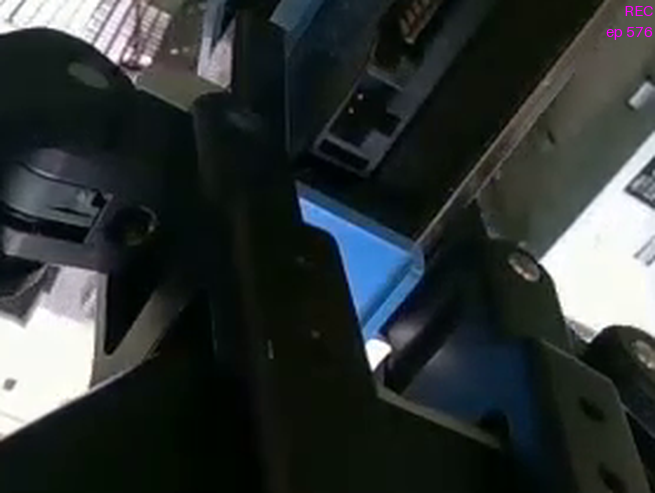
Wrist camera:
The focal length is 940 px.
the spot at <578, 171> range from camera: 0.366 m
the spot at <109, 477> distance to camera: 0.072 m
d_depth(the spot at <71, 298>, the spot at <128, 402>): 0.504 m
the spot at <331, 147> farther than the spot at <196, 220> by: 0.032 m
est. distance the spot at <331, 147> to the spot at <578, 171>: 0.255 m
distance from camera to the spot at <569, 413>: 0.092 m
